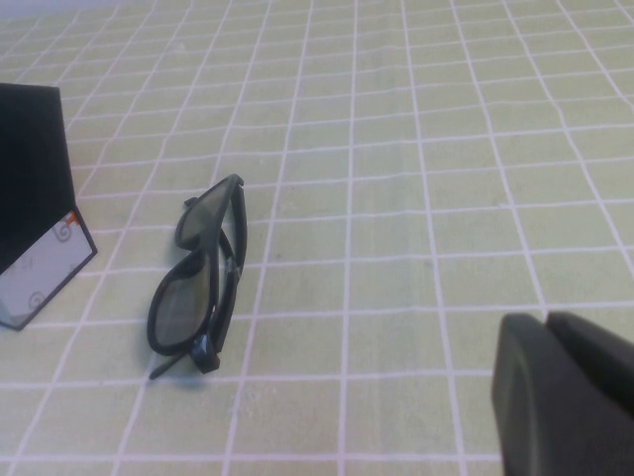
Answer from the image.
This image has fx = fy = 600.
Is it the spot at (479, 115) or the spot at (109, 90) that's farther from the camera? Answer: the spot at (109, 90)
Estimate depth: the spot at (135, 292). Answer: 33.9 centimeters
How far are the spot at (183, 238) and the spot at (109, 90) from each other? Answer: 25.4 centimeters
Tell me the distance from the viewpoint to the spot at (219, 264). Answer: 31.7 centimeters
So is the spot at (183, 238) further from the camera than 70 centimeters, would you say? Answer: nope
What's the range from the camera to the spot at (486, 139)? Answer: 40.4 centimeters
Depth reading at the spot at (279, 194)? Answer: 38.9 centimeters
